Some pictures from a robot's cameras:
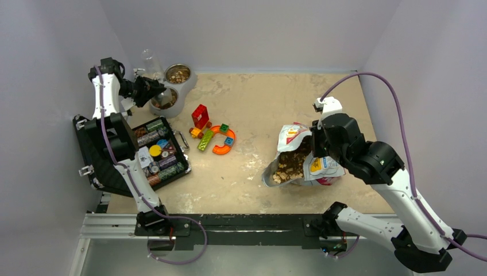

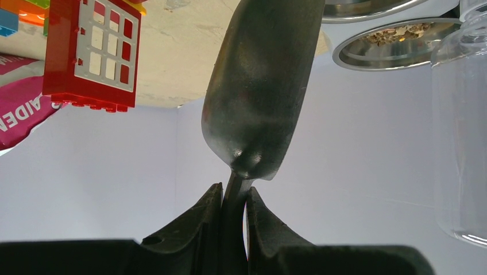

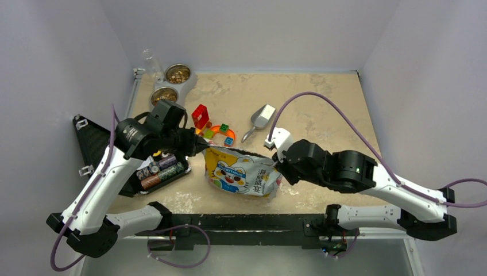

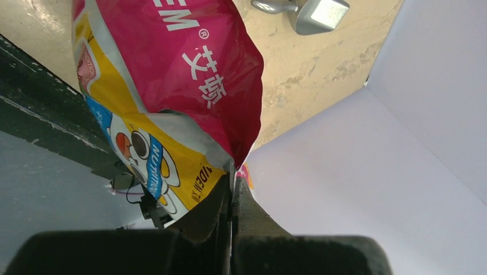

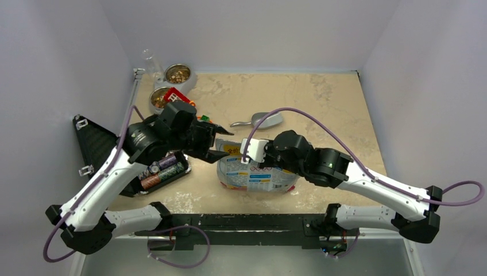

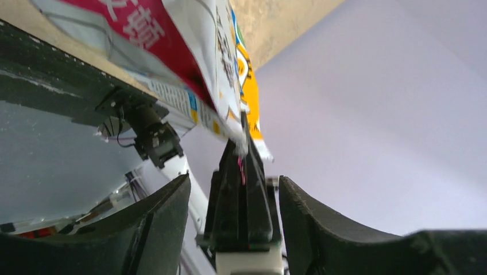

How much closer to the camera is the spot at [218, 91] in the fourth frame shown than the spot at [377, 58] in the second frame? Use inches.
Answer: 6.4
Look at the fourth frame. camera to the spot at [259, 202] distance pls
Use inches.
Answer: 32.8
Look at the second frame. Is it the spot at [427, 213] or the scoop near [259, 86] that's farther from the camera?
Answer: spot at [427, 213]
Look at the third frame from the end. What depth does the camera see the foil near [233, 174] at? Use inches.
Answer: 5.4
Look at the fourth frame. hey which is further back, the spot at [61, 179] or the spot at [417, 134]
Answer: spot at [417, 134]
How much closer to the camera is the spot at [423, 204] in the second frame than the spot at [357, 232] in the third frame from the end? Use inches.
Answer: 17.2
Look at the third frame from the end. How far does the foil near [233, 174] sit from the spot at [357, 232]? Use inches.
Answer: 29.7
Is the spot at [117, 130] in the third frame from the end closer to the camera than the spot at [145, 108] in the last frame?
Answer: Yes.
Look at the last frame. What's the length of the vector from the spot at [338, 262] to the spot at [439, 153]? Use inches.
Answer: 32.2
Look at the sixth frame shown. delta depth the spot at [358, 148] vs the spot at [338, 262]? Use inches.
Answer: 26.6
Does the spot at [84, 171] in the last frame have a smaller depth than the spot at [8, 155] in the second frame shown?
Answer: Yes.
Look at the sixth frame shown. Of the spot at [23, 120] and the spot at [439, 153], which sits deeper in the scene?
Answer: spot at [439, 153]
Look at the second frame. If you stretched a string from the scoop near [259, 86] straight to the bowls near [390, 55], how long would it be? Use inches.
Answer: 11.2
